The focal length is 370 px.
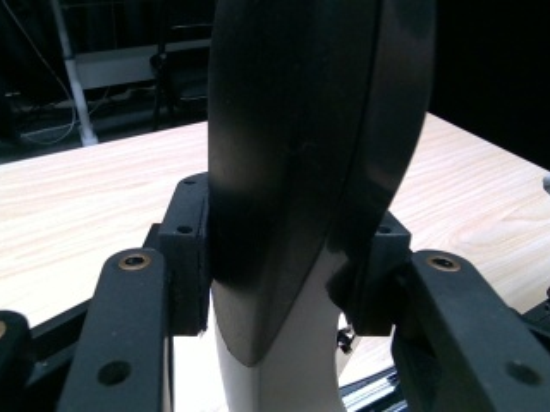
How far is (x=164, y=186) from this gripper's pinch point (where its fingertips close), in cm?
32.9

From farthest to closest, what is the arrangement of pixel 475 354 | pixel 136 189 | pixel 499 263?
pixel 136 189 → pixel 499 263 → pixel 475 354

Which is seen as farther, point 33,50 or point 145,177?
point 33,50

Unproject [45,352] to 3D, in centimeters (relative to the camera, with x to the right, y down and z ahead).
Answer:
(-4.1, 2.7, 6.4)

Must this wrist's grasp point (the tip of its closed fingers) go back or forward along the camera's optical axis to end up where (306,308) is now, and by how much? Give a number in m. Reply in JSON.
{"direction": "back", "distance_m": 0.031}

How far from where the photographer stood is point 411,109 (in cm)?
6.3

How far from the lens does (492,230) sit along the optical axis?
40.3 cm

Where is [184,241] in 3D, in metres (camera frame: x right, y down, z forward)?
(-0.019, 0.007, 0.078)

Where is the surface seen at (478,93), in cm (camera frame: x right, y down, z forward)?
(62.2, -34.6, 119.9)

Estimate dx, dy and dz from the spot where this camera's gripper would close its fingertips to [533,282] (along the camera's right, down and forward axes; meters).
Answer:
(0.228, 0.066, 0.238)

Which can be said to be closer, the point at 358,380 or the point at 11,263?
the point at 358,380

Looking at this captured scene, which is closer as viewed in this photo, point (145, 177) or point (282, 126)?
point (282, 126)

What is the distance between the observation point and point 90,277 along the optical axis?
1.004ft

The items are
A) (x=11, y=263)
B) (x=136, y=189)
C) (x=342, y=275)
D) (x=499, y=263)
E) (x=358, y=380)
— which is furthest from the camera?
(x=136, y=189)

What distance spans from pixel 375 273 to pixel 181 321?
0.045 meters

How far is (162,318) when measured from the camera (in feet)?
0.195

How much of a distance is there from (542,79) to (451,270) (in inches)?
48.43

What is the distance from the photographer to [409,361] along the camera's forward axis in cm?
7.7

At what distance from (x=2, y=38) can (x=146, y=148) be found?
163.7 centimetres

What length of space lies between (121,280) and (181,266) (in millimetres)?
15

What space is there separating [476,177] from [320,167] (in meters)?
0.483

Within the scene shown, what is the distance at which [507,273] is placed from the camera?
355 mm

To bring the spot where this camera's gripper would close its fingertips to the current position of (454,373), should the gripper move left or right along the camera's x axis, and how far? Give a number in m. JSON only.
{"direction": "right", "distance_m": 0.027}

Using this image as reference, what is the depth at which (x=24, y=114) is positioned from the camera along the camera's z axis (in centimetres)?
176.1

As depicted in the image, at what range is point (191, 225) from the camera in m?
0.082

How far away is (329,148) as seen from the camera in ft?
0.202

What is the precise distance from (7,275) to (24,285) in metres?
0.022
